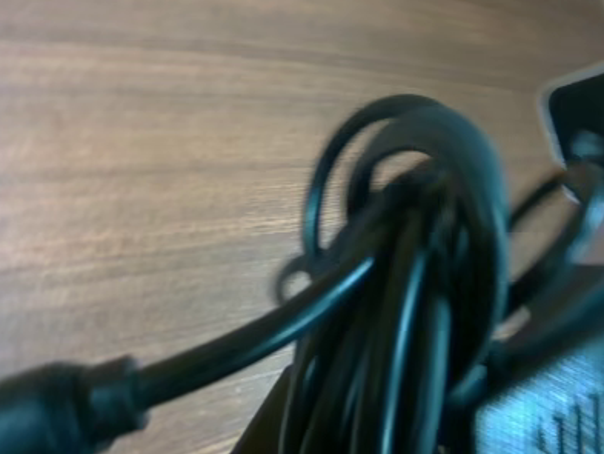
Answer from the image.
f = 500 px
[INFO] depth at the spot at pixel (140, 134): 353 millimeters
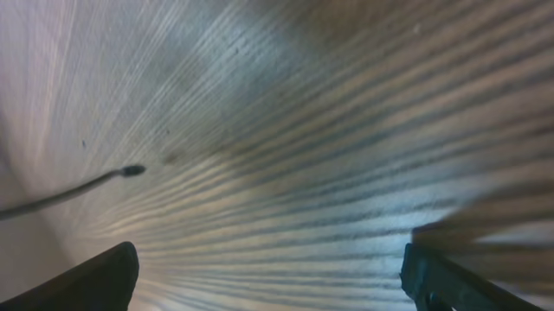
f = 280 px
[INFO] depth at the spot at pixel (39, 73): 271 millimeters
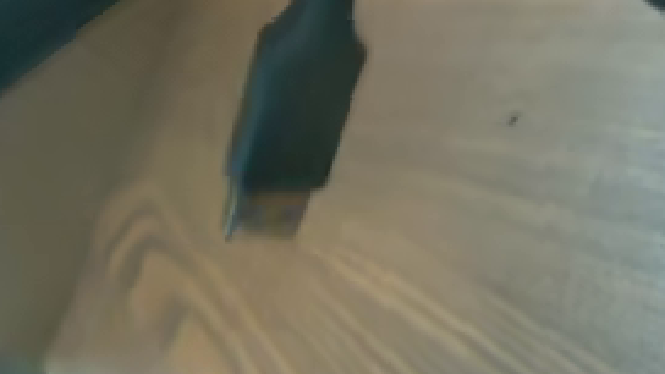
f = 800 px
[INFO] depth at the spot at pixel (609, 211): 265 millimeters
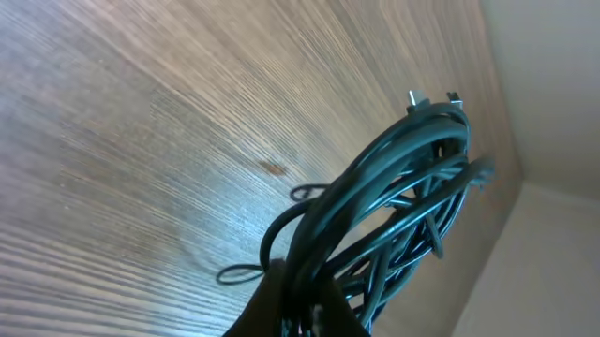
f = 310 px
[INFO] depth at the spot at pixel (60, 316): 207 millimeters
